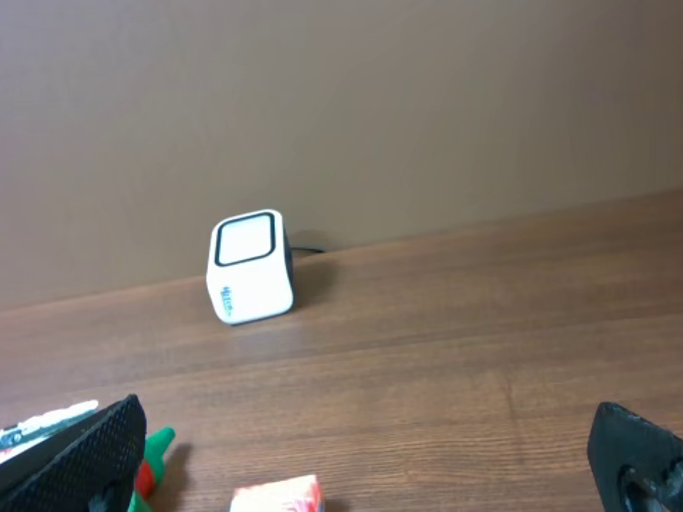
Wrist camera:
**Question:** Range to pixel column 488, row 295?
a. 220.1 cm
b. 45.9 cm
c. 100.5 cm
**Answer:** b.

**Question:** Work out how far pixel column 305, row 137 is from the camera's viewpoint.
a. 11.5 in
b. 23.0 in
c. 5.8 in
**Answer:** b.

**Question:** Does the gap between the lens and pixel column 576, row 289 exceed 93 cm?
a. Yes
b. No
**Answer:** b.

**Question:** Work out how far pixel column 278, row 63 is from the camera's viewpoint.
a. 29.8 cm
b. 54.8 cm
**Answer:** b.

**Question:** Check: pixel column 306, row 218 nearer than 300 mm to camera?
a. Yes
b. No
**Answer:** b.

